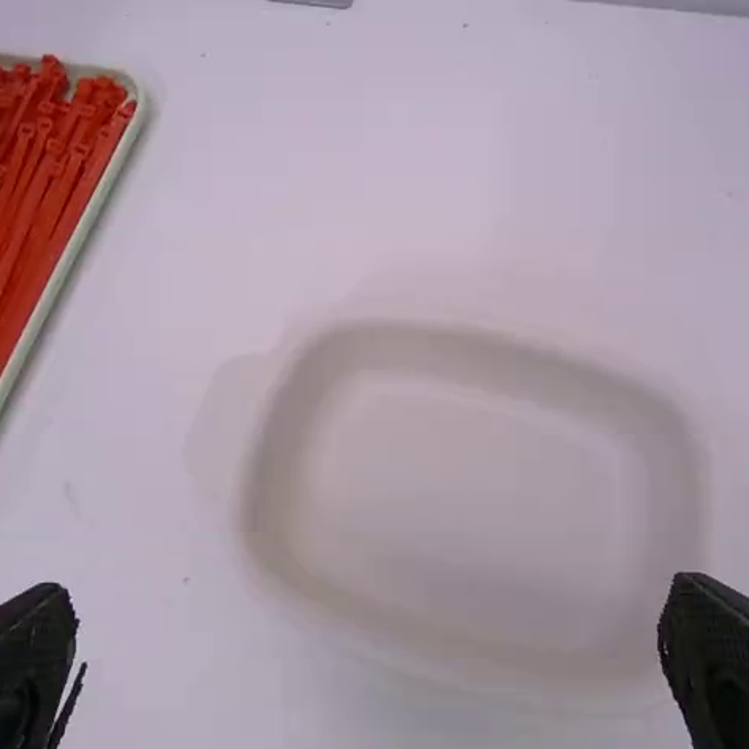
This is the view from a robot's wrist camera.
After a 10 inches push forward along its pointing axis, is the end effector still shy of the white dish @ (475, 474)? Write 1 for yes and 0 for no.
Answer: 0
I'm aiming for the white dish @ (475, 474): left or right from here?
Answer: right
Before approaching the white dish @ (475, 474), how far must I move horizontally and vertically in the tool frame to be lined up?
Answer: right 1.9 inches and down 3.5 inches
